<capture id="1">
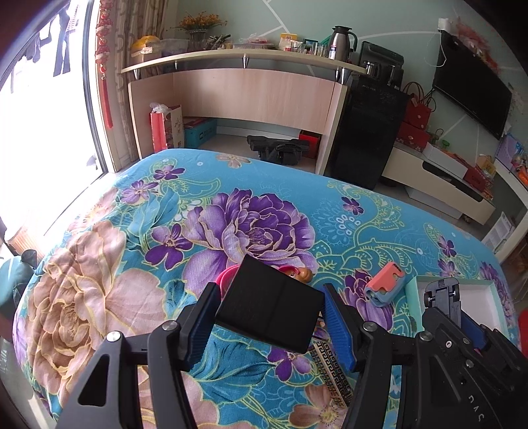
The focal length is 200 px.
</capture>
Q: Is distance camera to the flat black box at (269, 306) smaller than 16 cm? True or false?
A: true
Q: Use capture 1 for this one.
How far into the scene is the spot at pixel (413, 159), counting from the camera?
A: That's 102.0 cm.
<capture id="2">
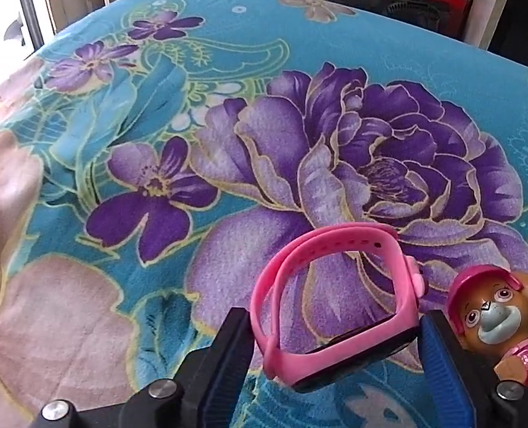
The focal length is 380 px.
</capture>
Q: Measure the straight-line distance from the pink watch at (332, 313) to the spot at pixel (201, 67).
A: Straight line: 19.5 cm.
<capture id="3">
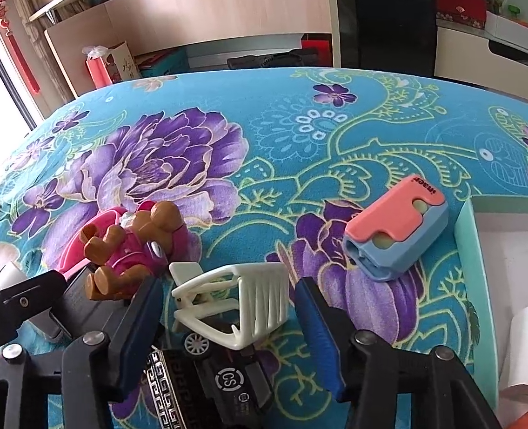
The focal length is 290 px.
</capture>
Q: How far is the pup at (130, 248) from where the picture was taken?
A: Approximately 12.3 cm.
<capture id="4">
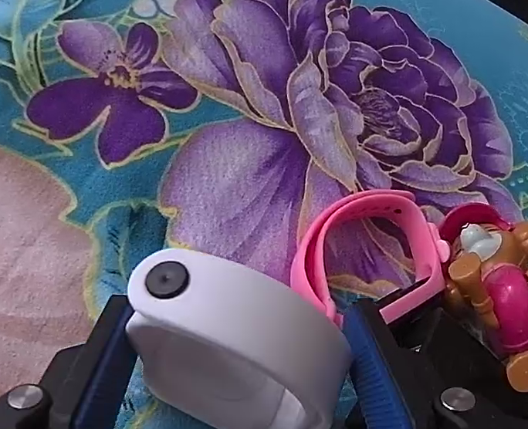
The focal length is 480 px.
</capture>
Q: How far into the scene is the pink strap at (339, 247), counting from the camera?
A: Roughly 17.4 cm.
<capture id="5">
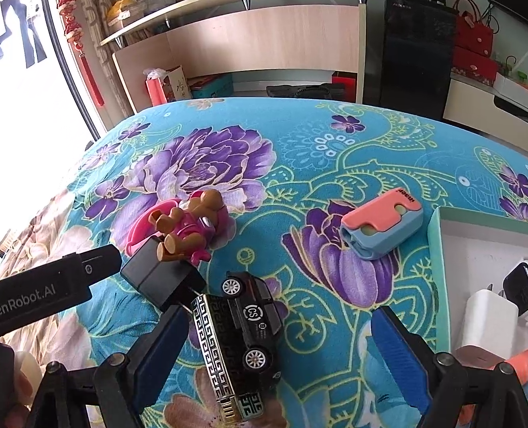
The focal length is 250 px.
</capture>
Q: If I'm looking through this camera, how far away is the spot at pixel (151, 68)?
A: Approximately 120.5 cm.
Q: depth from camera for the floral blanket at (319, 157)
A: Roughly 24.9 cm from the viewpoint.
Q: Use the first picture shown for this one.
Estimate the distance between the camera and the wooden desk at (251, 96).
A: Close to 116.5 cm.
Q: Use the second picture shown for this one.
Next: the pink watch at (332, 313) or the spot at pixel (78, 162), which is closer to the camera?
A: The pink watch at (332, 313) is the nearer one.
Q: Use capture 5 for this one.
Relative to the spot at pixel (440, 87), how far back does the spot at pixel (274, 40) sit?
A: 31.0 cm.
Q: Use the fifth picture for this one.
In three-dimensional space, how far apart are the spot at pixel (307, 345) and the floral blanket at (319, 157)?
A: I'd say 18.4 cm.
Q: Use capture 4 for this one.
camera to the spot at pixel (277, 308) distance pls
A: Estimated at 9.5 cm.
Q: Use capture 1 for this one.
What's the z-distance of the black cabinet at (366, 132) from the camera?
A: I'd estimate 100.2 cm.
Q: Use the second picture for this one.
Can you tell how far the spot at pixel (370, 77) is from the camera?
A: Looks like 25.1 cm.
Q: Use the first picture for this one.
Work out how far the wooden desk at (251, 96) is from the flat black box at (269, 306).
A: That's roughly 145.2 cm.
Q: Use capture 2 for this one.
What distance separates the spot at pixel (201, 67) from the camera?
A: I'd estimate 25.8 cm.
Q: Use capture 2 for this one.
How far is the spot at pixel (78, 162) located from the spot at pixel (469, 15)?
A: Roughly 133.0 cm in a straight line.
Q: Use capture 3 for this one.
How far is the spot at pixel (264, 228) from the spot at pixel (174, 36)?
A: They're about 150.0 cm apart.
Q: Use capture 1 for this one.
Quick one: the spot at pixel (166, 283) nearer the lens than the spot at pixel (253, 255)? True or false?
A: true
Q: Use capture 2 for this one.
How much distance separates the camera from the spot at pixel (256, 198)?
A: Close to 18.7 cm.
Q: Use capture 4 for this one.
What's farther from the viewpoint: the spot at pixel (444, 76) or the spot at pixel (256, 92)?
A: My answer is the spot at pixel (444, 76).
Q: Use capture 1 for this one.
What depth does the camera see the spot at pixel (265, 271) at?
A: Estimated at 10.8 cm.
